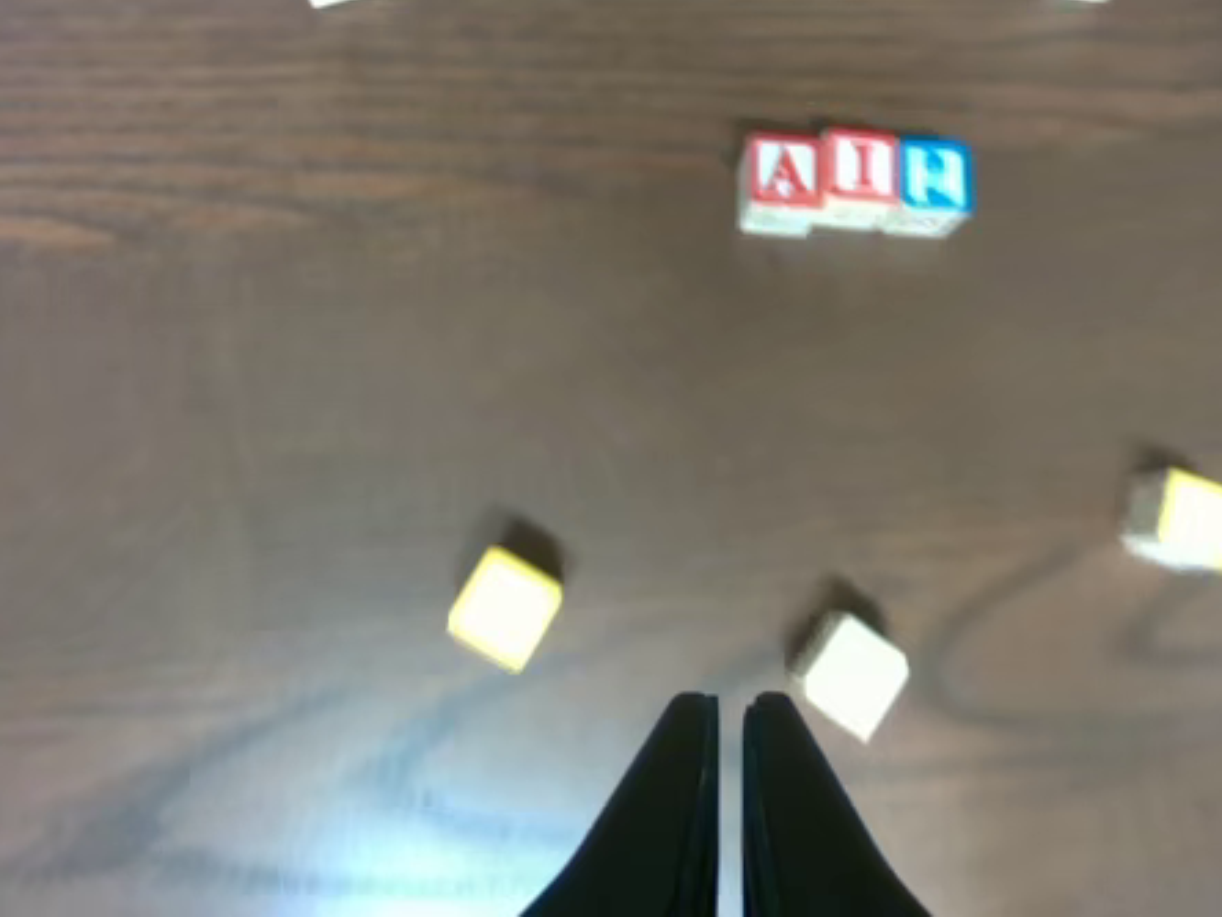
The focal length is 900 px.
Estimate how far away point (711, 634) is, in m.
0.35
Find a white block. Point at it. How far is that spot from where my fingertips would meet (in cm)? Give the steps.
Where the fingertips would meet: pixel (716, 739), depth ≈ 9.5 cm
White block: pixel (849, 667), depth ≈ 32.8 cm
Forward = object depth - fingertip depth = 32.8 - 9.5 = 23.3 cm
Right of the fingertips ≈ 4.6 cm
Down from the fingertips ≈ 5.6 cm
Distance = √(forward² + right² + down²) = √(23.3² + 4.6² + 5.6²) = 24.4 cm
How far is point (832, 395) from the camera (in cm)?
37.4
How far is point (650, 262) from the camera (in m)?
0.37
